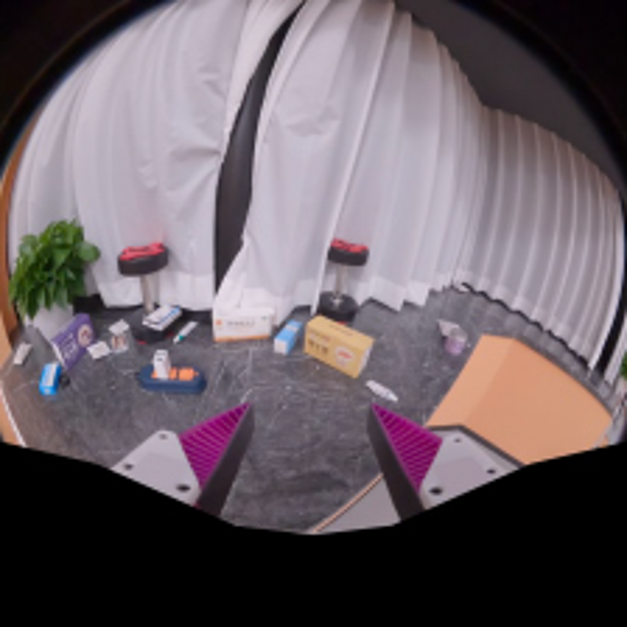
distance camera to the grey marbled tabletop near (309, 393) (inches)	22
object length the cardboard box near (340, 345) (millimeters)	180
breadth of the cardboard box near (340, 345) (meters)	0.11
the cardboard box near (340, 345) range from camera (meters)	0.62
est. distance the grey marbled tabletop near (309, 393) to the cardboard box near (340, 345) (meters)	0.15
